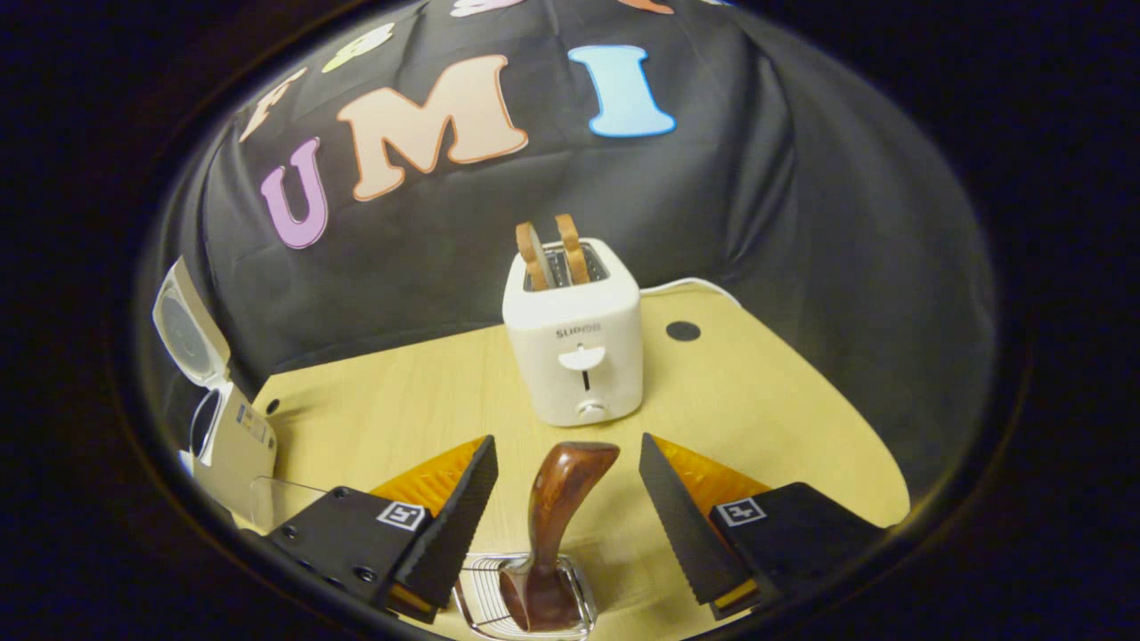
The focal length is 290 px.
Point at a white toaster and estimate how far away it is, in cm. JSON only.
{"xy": [572, 321], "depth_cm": 22.6}
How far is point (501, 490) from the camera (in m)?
0.24
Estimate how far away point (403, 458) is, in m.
0.28
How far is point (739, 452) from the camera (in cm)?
23.7
